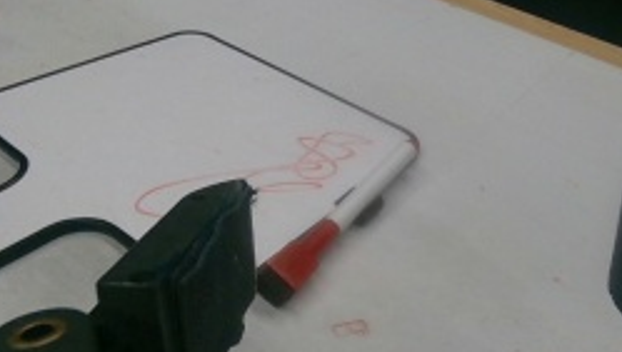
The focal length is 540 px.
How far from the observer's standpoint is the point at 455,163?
0.998 feet

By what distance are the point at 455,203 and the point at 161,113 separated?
0.567 feet

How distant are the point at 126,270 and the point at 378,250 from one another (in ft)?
0.61

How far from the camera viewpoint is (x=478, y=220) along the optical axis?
0.875ft

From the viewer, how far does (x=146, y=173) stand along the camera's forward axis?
0.28 meters

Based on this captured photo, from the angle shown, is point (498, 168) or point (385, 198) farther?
point (498, 168)

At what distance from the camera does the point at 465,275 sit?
237 millimetres

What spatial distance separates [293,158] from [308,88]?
0.253ft

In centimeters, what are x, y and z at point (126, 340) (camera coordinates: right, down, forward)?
(-2.3, 2.1, 7.1)

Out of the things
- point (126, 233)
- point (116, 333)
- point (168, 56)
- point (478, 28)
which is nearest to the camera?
point (116, 333)

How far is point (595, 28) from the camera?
1.61 m

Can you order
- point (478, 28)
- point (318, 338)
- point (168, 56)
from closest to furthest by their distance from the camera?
point (318, 338), point (168, 56), point (478, 28)

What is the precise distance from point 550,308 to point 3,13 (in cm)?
41.0

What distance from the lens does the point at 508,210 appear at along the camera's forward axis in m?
0.27

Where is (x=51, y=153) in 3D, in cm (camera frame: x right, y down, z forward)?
(-12.7, -1.1, 29.1)

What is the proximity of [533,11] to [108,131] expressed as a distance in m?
1.81

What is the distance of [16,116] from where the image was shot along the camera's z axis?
1.035ft

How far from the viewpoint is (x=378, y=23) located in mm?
452

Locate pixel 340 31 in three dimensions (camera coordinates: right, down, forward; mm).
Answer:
(25, -114, 435)

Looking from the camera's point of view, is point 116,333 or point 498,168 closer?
point 116,333

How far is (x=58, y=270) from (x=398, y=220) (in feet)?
0.49

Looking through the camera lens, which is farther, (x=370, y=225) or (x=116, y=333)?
(x=370, y=225)

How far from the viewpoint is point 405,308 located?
22.2cm
